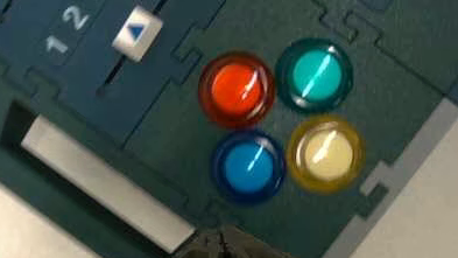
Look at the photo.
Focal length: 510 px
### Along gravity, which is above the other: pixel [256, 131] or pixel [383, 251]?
Pixel [256, 131]

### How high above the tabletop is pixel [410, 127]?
8.7 cm

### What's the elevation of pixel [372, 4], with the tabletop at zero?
8.8 cm

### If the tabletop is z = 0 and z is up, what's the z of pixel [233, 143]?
9.3 cm

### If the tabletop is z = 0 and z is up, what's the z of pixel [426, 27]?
8.7 cm

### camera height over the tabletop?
31.0 cm

